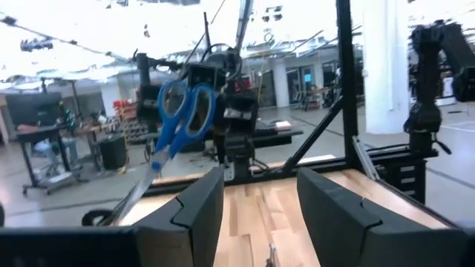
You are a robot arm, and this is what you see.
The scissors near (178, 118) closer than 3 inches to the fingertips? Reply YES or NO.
NO.
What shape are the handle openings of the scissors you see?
Rounded, elongated loops
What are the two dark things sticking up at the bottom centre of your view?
They are most likely the fingers of your own gripper.
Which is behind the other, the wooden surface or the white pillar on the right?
The white pillar is behind the wooden surface.
